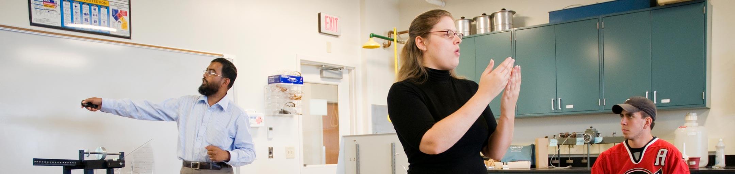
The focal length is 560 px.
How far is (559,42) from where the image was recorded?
5.41m

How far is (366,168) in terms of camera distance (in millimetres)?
4363

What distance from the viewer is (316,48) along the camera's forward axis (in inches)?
226

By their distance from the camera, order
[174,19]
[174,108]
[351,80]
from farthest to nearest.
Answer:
[351,80], [174,19], [174,108]

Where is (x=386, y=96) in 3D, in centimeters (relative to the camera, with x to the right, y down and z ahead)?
(22, 11, 662)

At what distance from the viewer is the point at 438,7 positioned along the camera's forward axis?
6777mm

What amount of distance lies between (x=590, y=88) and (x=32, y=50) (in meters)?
4.58

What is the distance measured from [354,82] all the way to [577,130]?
7.90 feet

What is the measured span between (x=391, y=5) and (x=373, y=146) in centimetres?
294

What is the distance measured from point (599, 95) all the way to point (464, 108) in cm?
447

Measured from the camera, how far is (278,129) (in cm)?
523

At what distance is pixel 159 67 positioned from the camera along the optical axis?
4246mm

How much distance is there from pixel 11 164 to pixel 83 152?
44.0 inches

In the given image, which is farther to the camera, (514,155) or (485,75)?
(514,155)

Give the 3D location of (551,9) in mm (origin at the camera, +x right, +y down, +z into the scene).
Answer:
(1930, -807, 5840)

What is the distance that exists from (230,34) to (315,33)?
1120mm

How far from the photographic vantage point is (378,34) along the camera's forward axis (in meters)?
6.57

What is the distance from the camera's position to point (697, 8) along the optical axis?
468 centimetres

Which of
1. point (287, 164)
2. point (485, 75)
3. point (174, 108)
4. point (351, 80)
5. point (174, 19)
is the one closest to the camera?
point (485, 75)

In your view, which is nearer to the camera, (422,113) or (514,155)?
(422,113)

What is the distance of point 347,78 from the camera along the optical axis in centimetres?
628

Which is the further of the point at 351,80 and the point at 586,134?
the point at 351,80

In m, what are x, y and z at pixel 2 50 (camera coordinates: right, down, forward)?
(-2.28, -0.23, 3.49)
